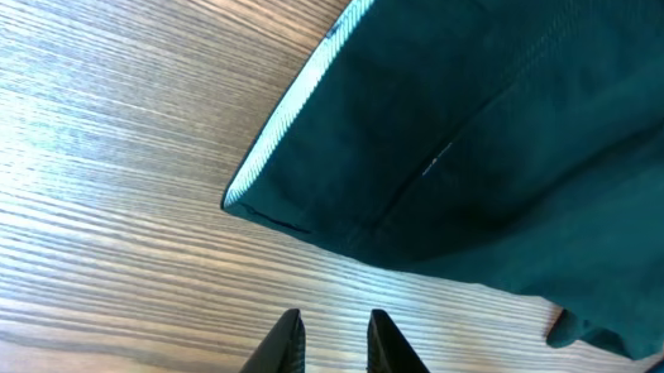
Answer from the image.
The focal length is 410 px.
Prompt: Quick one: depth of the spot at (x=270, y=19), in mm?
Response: ~195mm.

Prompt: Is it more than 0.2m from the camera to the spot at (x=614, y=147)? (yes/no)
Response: Yes.

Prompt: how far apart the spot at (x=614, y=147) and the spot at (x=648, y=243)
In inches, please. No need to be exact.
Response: ~5in.

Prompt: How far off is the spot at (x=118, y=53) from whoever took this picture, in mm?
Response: ~187mm.

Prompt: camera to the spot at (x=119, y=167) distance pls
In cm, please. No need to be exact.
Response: ~22cm.

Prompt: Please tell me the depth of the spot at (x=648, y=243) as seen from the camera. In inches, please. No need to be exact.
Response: ~14in.

